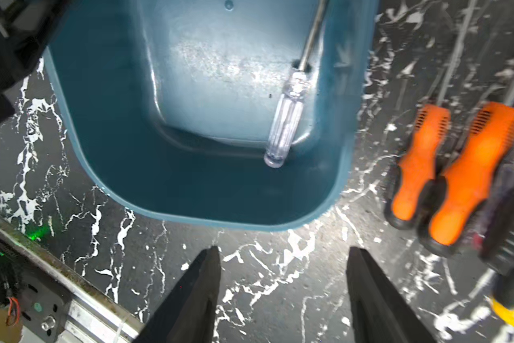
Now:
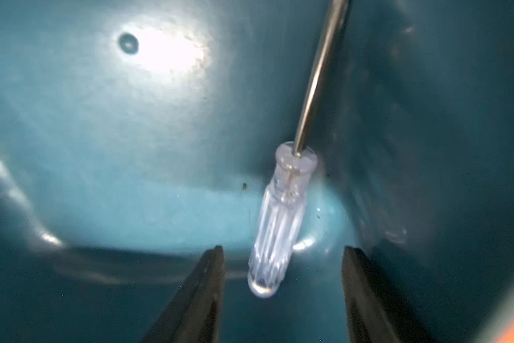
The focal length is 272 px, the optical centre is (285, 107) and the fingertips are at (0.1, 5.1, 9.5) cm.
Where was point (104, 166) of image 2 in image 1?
[202, 73]
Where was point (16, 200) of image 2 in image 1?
[153, 84]
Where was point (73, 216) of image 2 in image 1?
[175, 104]
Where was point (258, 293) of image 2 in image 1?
[270, 163]
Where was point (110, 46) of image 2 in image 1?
[220, 4]
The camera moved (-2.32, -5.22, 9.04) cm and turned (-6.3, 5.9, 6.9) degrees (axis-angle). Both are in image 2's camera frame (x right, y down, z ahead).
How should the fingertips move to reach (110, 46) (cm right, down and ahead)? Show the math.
Match in image 1: (220, 4)
Lens distortion: small, but non-square pixels can throw off triangulation
Estimated depth: about 8.7 cm
Right of the camera: about -5.6 cm
Down from the camera: about -1.8 cm
Offset = (right, down, depth) - fingertips = (-5.6, -1.8, 8.7) - (0.1, 5.1, 9.5) = (-5.7, -6.9, -0.8) cm
Between the fingers? no
